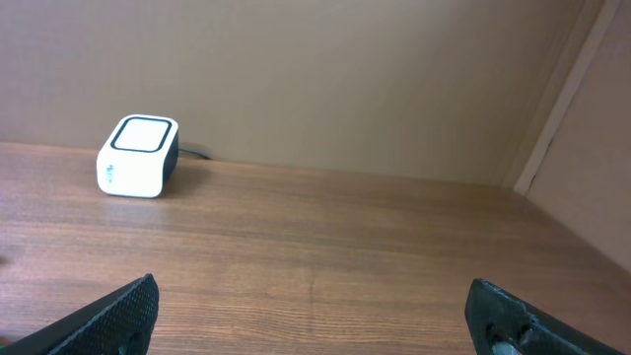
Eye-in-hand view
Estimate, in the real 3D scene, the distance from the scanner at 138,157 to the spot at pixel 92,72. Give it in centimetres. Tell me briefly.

Roughly 21.4 cm.

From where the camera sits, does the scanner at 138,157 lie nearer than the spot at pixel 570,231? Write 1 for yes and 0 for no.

1

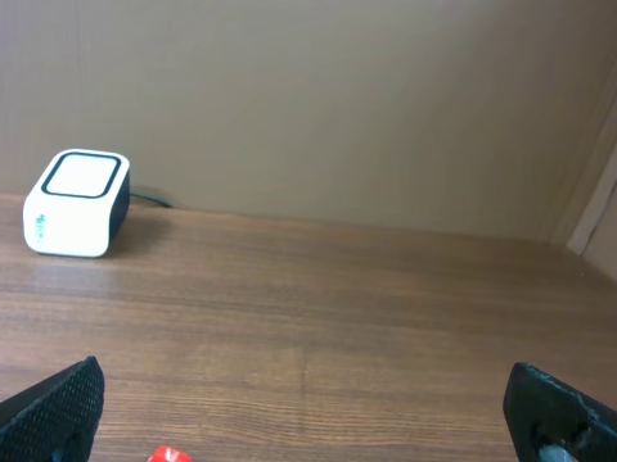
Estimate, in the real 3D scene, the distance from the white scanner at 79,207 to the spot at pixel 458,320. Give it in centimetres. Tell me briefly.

Roughly 43.4 cm.

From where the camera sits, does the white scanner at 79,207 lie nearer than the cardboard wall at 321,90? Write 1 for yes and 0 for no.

1

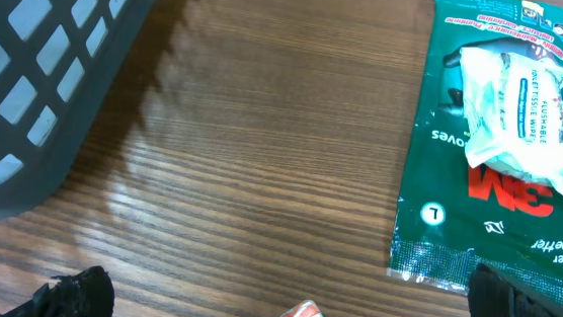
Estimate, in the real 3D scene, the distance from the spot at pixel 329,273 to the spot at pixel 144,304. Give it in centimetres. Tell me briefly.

Roughly 11.0 cm.

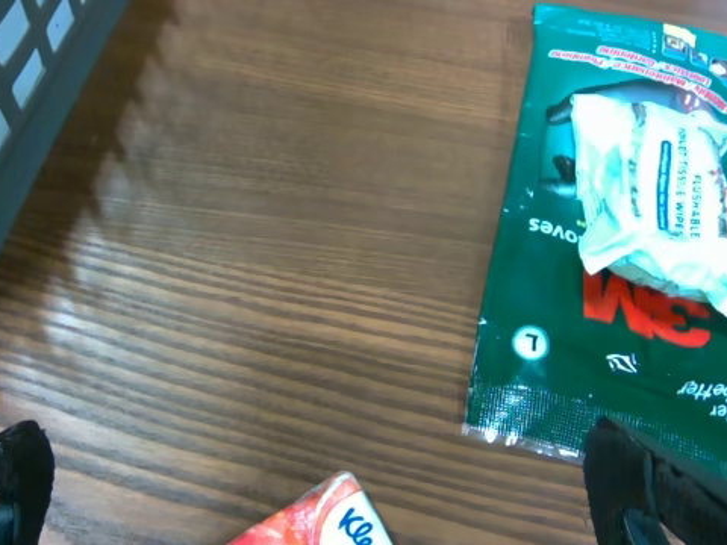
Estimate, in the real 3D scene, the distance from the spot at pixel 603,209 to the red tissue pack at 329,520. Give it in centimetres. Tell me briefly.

Roughly 17.5 cm.

